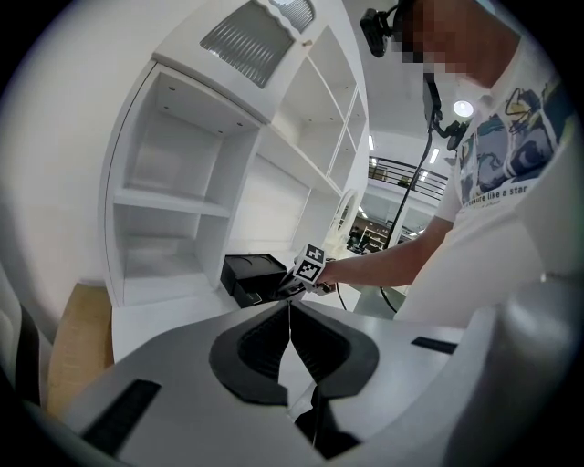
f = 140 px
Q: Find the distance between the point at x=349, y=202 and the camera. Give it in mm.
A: 1834 mm
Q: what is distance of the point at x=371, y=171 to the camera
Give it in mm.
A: 3956 mm
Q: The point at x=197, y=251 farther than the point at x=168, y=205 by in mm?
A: 248 mm
